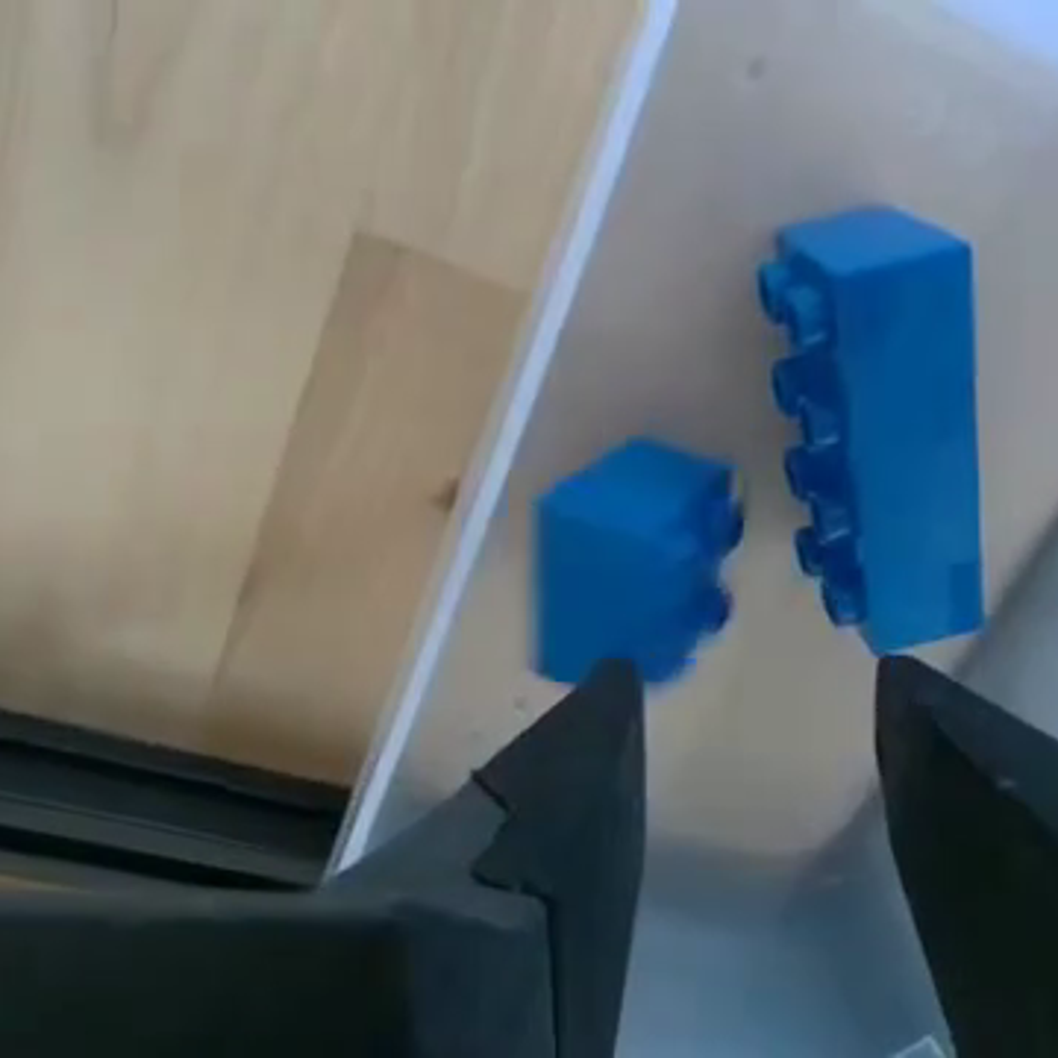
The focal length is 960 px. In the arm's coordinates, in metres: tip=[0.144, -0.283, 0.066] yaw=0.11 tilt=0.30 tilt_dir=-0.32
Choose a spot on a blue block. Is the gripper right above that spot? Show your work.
Blue block: at (868, 289)
Where the gripper would land: (631, 513)
Offset right in the picture ≈ 0.032 m
Offset up in the picture ≈ 0.037 m
Picture right, in the arm's axes = (cos(yaw), sin(yaw)) = (cos(0.11), sin(0.11)) = (0.994, 0.110)
Picture up, in the arm's axes = (-sin(yaw), cos(yaw)) = (-0.110, 0.994)
Move = offset right × picture right + offset up × picture up = 0.032 × (0.994, 0.110) + 0.037 × (-0.110, 0.994) = (0.028, 0.040) m
New position = tip + move = (0.144, -0.283) + (0.028, 0.040) = (0.172, -0.243) m
Length of the move = √(0.028² + 0.040²) = 0.049 m
Lined up (within 0.02 m)? 0.049 ≥ 0.02, so no
